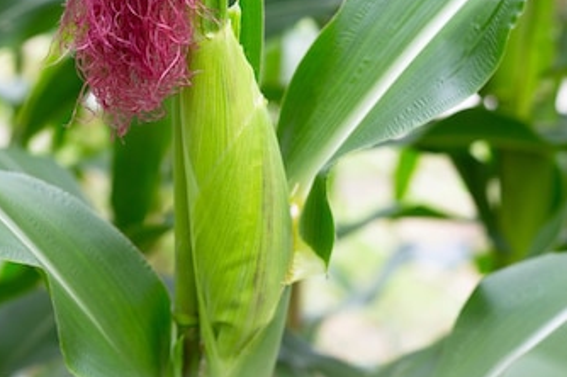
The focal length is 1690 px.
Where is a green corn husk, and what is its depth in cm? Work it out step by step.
Pixel: (231, 202)
Endpoints: (224, 26), (228, 369)
Size in the image = √((228 - 224)² + (369 - 26)²) = 343 px
Actual size ≈ 17.1 cm
Distance from the camera = focal length × actual size / size in the image = 1690 × 17.1 / 343 = 84.3 cm
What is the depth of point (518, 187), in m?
1.43
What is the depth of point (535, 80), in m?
1.41
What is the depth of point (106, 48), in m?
0.85
